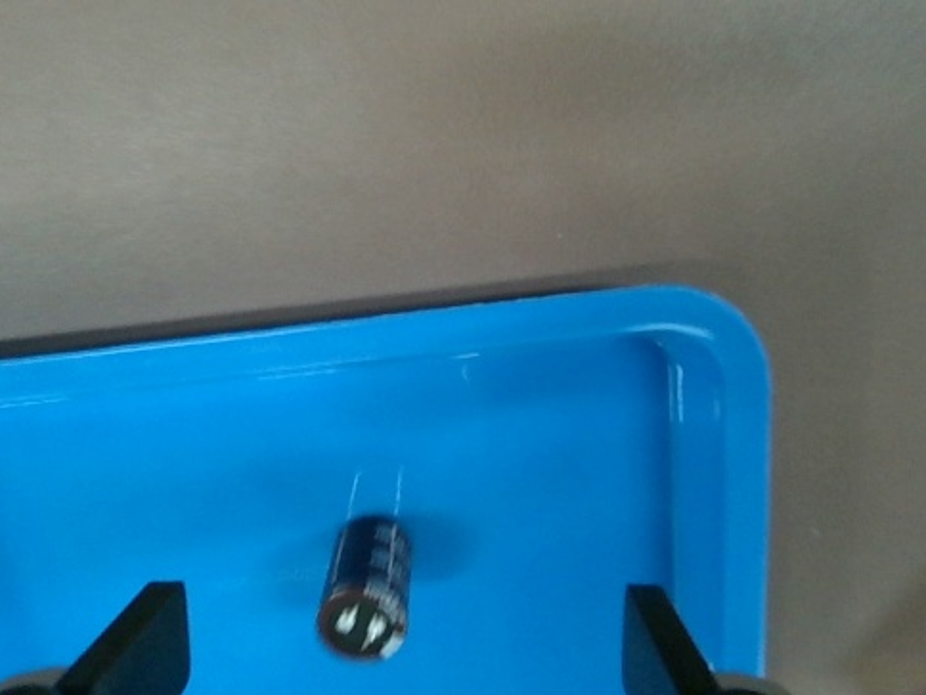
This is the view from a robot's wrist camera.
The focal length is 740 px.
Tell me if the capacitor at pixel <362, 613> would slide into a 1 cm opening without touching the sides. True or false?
False.
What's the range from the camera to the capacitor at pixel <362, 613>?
23.8 cm.
